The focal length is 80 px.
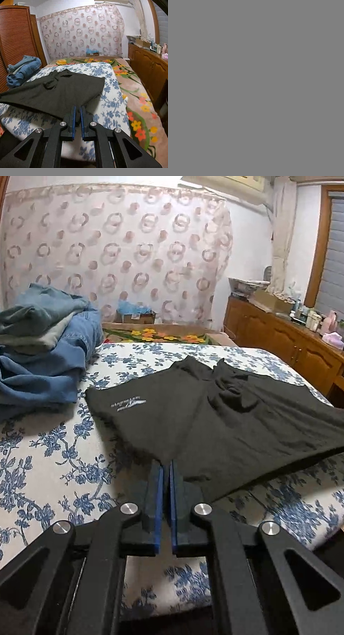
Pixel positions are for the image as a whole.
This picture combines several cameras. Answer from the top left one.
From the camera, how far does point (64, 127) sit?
0.07 meters

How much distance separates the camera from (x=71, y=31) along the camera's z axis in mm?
1793

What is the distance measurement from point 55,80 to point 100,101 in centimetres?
21.3

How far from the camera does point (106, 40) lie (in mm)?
1822

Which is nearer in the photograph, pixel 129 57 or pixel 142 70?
pixel 142 70

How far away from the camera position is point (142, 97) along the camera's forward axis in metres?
0.56

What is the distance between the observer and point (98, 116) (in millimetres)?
199

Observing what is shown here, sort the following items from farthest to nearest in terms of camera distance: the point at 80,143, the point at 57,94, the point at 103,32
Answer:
the point at 103,32, the point at 57,94, the point at 80,143

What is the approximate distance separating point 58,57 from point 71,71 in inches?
82.23

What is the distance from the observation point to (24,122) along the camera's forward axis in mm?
188

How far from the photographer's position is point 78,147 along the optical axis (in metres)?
0.14

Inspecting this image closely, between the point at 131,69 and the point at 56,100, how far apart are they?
1104mm

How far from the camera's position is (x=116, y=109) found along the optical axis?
209 mm

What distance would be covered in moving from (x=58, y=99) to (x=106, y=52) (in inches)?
82.22

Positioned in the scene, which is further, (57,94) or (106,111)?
(57,94)

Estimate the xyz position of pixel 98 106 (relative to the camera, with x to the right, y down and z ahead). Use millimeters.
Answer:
(42, 64, 228)

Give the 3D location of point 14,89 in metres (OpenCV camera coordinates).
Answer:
(-0.263, 0.017, 0.225)
